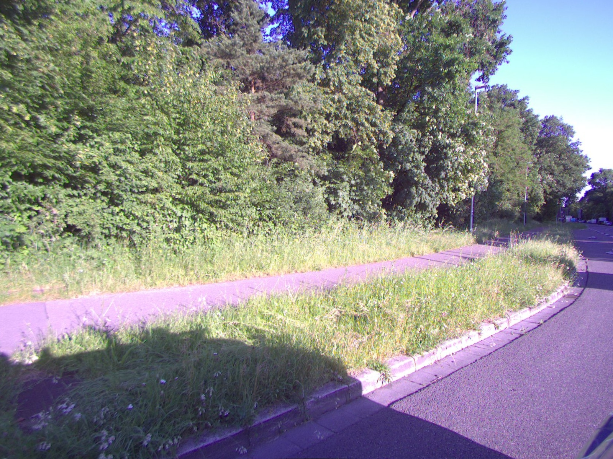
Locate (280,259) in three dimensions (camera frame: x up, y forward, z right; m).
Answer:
(-0.70, 9.27, -0.63)

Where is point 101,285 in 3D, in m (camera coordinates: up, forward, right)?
(-0.90, 6.45, -3.41)

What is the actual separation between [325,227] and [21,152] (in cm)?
787

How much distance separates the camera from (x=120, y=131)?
804cm

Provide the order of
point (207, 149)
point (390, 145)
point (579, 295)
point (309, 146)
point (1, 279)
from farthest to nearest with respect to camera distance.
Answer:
point (390, 145) → point (309, 146) → point (207, 149) → point (579, 295) → point (1, 279)

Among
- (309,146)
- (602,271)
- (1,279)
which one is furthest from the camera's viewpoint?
(309,146)

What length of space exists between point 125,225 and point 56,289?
5.99ft

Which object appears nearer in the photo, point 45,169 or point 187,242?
point 45,169

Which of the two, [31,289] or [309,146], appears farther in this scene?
[309,146]

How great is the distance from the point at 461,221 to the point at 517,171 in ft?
88.5

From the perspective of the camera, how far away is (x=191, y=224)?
8.95m

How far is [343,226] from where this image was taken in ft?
43.9

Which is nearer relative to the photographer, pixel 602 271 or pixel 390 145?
pixel 602 271

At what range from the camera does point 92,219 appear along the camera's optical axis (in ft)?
23.6

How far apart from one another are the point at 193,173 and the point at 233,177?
3.08 ft

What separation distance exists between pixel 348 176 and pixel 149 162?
8.37 metres

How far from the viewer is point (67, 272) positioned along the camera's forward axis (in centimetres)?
678

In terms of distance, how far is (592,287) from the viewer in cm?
861

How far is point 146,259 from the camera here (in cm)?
792

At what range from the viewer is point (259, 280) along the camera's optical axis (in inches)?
304

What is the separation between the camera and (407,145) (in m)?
15.8

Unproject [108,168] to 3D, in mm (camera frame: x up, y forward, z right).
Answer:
(1191, 7736, -3967)

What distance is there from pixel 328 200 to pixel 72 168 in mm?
10224
